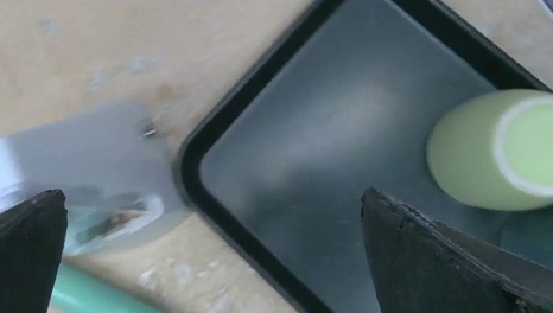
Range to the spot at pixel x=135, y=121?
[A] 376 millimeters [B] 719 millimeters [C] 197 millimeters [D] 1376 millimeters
A
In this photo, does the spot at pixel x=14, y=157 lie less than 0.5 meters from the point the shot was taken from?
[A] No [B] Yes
B
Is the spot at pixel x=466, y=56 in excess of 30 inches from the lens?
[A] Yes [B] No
B
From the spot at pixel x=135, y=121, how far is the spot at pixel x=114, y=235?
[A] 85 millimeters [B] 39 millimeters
A
